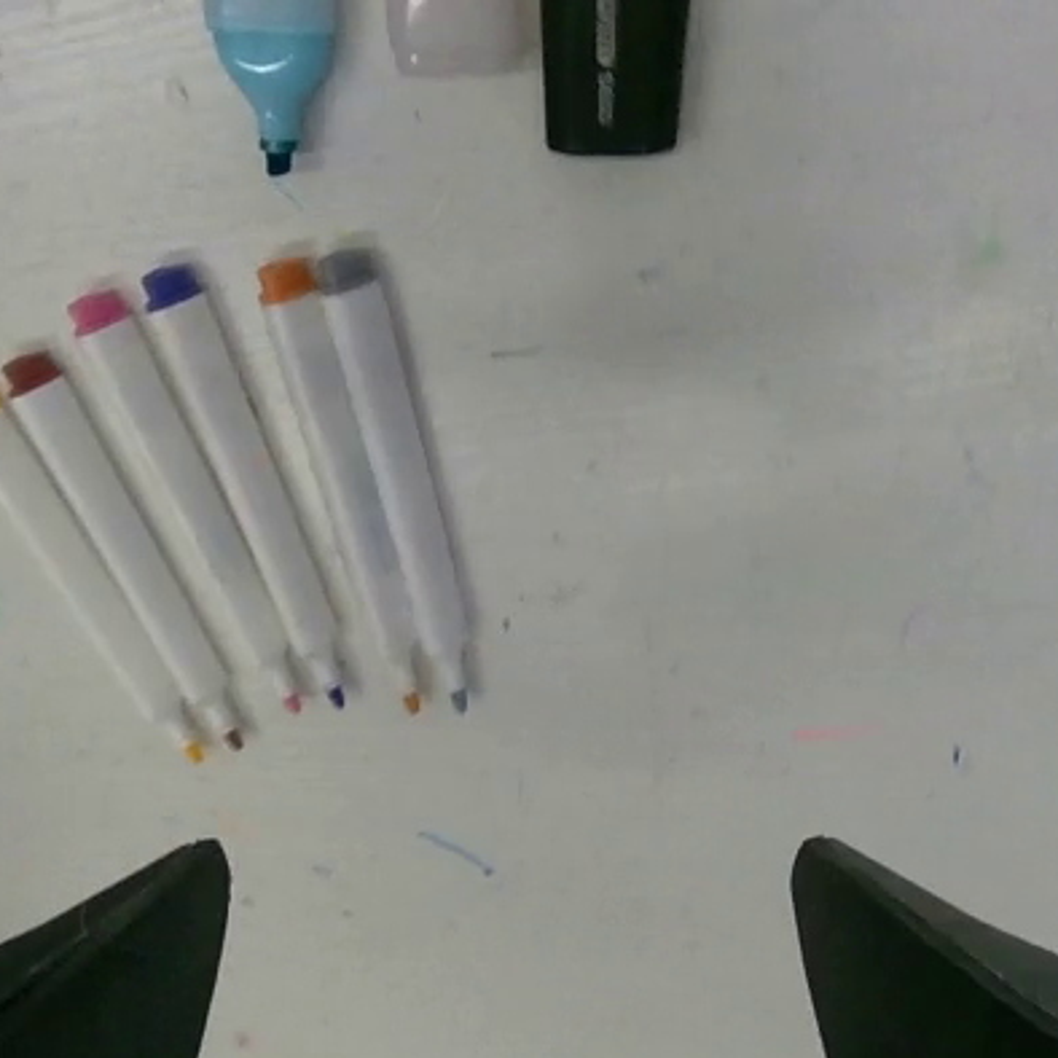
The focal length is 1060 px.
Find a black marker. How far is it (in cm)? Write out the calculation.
Position in the image: (613, 52)
Edges: (543, 77), (680, 77)
Size in pixels = 680 - 543 = 137 px
True size ≈ 2.4 cm
Distance = focal length × true size / size in pixels = 1060 × 2.4 / 137 = 18.6 cm
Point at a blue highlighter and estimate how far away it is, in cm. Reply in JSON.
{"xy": [272, 41], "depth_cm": 18.8}
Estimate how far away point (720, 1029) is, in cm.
32.0
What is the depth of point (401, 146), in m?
0.206
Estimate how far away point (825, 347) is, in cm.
21.2
